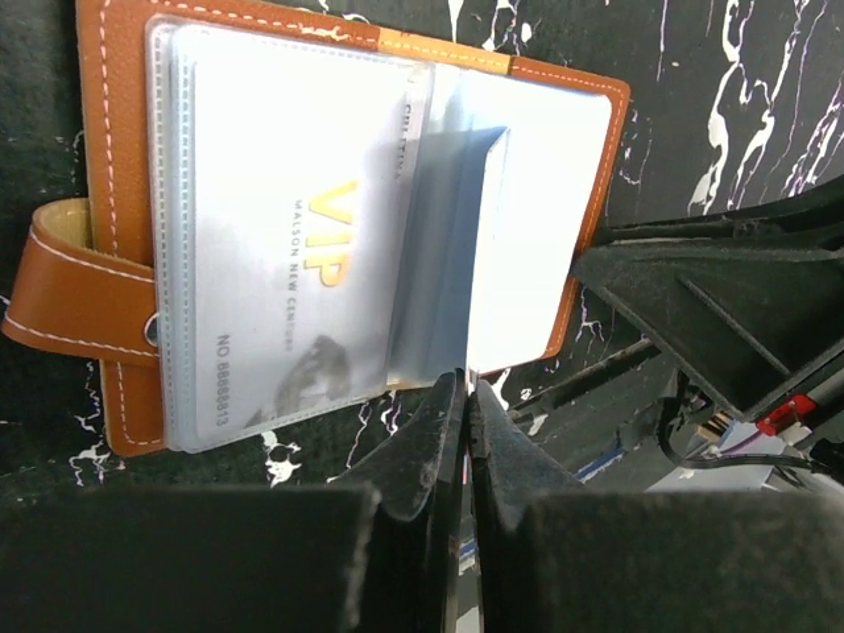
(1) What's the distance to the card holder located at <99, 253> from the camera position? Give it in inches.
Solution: 4.2 in
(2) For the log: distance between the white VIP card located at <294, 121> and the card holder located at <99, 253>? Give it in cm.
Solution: 4.6 cm
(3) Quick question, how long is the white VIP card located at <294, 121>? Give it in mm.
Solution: 94 mm
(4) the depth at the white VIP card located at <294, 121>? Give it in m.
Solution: 0.120 m
